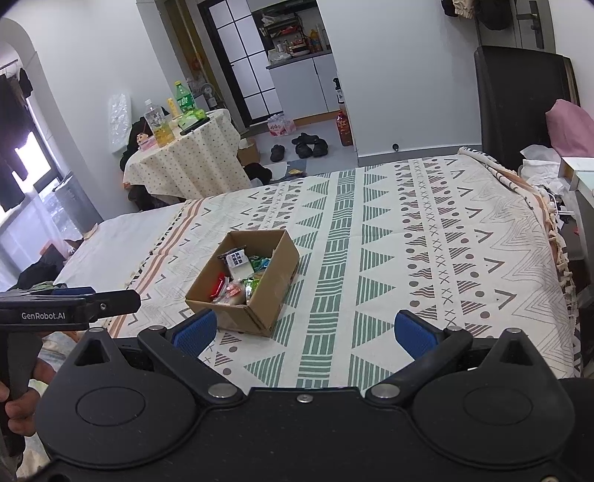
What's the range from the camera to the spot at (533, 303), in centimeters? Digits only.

33.3

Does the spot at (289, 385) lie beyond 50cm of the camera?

no

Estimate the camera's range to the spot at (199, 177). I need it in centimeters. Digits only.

114.0

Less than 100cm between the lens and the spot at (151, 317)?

yes

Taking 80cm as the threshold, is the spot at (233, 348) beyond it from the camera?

no

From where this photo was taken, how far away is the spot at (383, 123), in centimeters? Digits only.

160.9

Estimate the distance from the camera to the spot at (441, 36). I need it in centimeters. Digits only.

110.6

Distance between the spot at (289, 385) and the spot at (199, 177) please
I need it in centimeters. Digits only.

100.4

